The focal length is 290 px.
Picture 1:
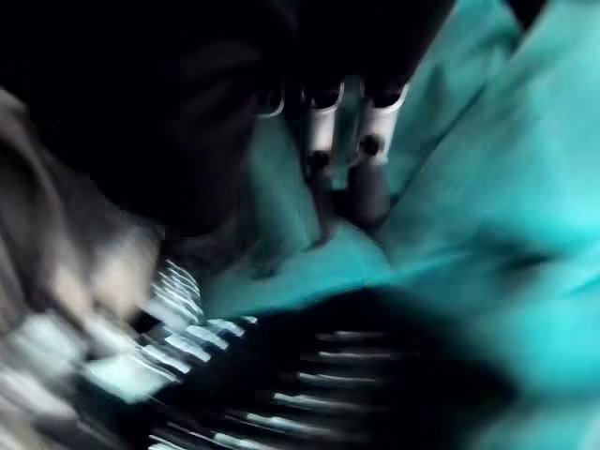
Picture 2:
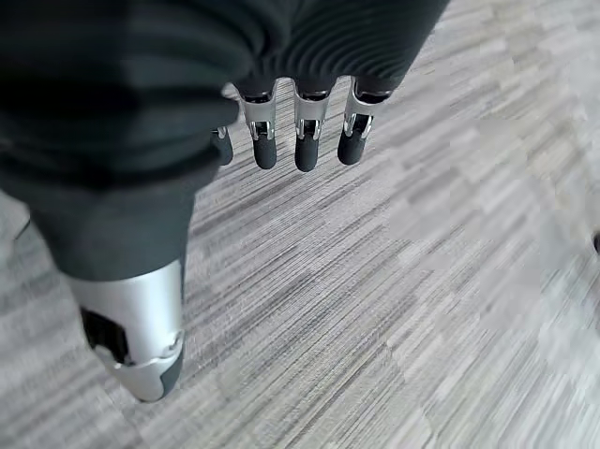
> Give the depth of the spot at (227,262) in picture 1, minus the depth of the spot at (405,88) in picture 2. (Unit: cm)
-56.3 cm
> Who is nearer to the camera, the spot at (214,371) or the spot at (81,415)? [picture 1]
The spot at (214,371)
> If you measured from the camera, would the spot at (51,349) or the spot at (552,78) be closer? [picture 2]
The spot at (51,349)
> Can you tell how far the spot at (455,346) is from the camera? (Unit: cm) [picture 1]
8.8 cm
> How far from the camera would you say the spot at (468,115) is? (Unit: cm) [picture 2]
74.1 cm
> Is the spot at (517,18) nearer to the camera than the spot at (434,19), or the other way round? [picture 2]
The spot at (434,19)
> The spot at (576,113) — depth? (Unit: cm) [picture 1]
8.2 cm
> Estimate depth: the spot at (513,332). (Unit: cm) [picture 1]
8.5 cm
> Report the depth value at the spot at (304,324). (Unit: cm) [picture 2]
49.7 cm
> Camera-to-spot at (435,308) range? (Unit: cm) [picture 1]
9.6 cm
